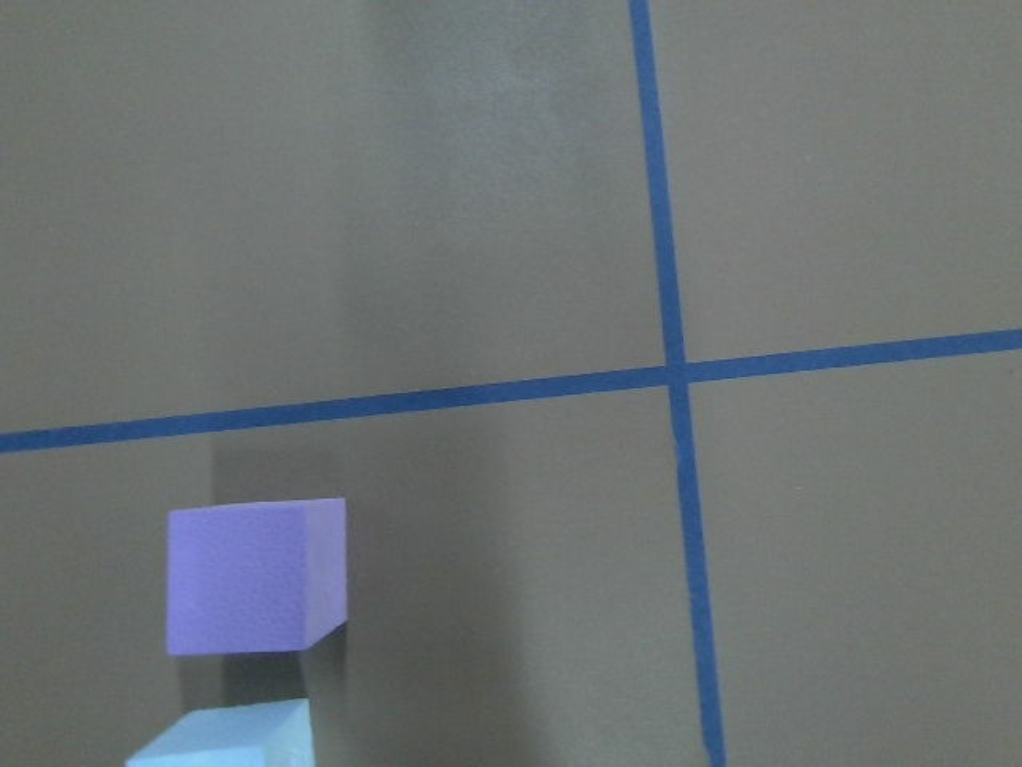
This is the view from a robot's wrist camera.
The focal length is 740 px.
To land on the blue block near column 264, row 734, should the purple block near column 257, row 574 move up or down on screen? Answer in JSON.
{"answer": "down"}
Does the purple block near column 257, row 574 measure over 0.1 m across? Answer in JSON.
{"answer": false}
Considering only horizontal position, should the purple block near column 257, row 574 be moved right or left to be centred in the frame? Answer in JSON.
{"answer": "right"}
